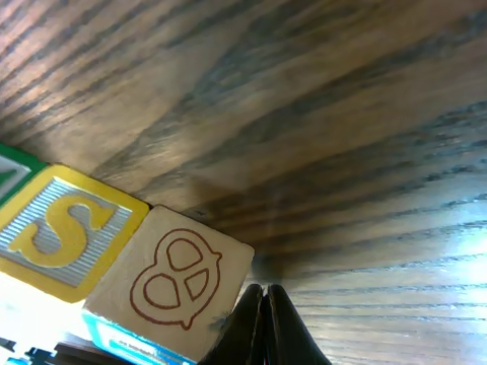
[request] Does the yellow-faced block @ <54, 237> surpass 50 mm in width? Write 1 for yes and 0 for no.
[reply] 0
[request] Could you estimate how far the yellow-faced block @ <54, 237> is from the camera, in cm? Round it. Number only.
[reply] 8
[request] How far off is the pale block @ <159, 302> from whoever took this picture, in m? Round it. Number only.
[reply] 0.07
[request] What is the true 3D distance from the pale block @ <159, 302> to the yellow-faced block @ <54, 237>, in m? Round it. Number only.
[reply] 0.03
